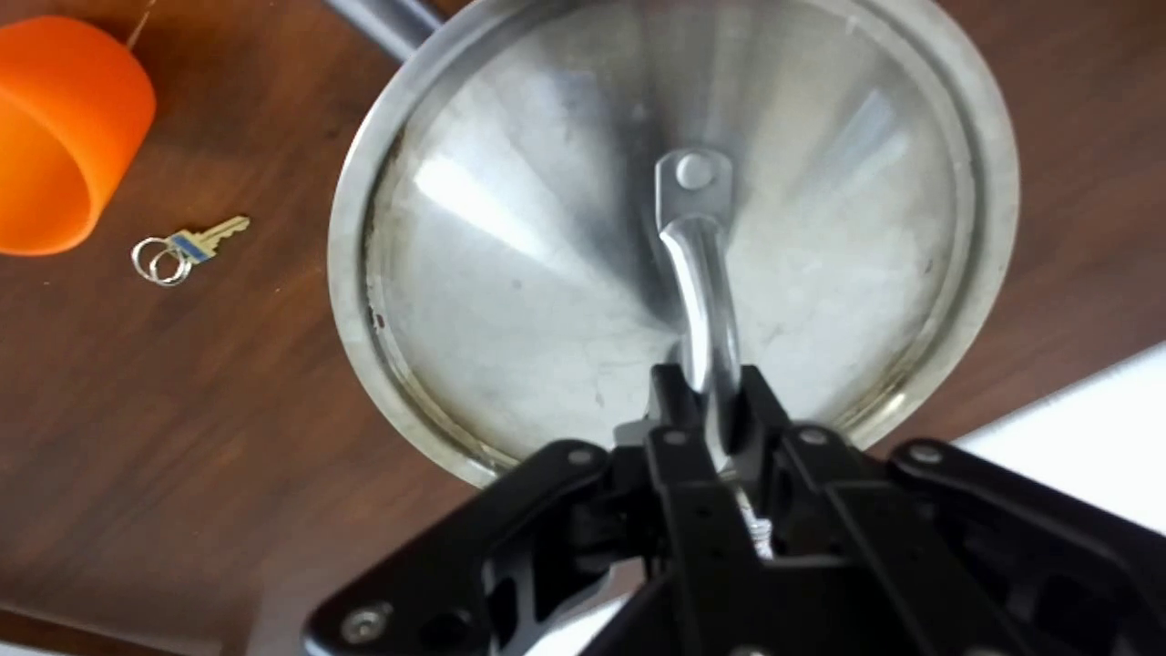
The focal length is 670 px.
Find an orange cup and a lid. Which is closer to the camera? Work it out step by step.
Orange cup: at (75, 83), depth ≈ 25.4 cm
Lid: at (507, 299), depth ≈ 18.6 cm
Comparison: 18.6 < 25.4
Closer: lid
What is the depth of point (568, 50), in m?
0.150
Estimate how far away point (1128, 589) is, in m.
0.092
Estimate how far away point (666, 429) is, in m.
0.130
